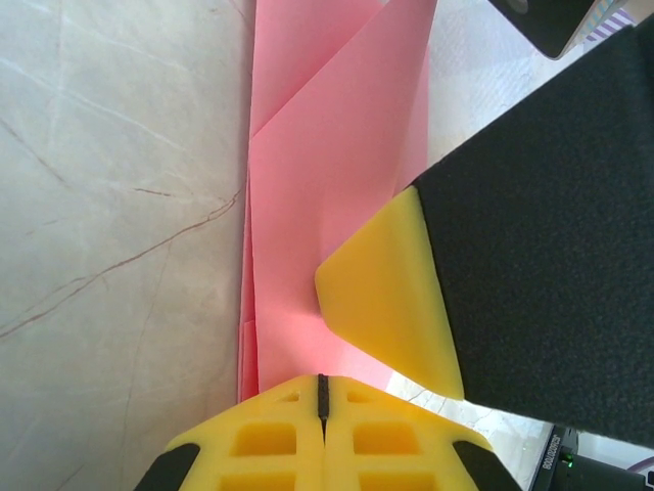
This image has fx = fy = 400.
How far should you strafe to line up with the paper located at (x=339, y=122) (millimeters)? No need to be exact. Positive means right. +5
What's the approach distance from the fingertips to the paper located at (x=339, y=122) (millimeters)? No need to be exact. 53
What up/down adjustment of the end effector, in its own frame, centers it on the paper located at (x=339, y=122) (millimeters)? No need to be exact. Positive means down. -54
